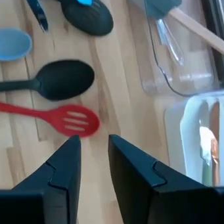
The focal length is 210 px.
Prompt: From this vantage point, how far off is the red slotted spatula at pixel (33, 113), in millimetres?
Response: 348 mm

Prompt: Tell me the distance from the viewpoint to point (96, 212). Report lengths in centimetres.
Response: 38 cm

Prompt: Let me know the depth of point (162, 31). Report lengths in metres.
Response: 0.43 m

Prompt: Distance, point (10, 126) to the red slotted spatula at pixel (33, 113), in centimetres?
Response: 5 cm

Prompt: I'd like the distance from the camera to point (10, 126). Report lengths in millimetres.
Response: 348 mm

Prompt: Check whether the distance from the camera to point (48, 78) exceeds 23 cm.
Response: yes

